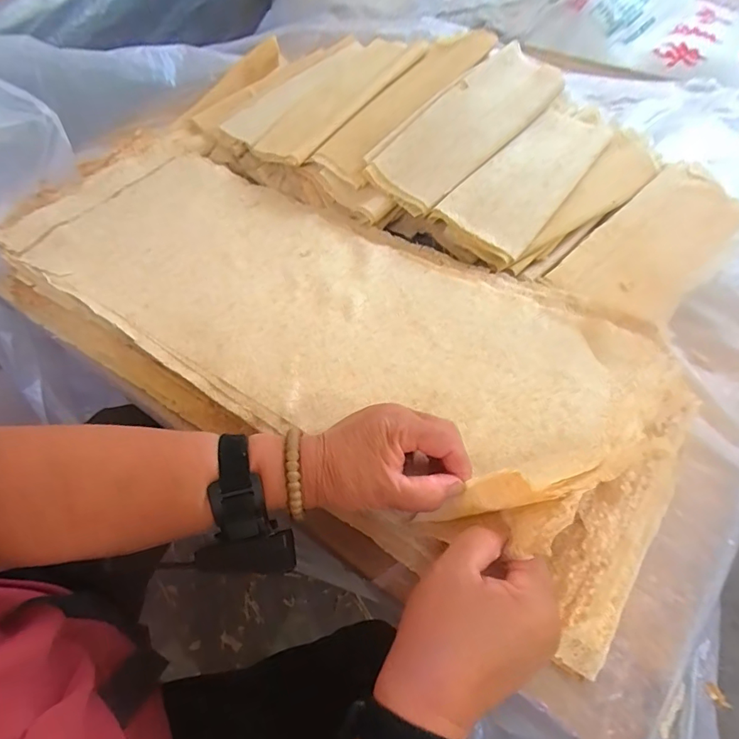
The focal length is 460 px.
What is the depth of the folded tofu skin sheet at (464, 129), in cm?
55.3
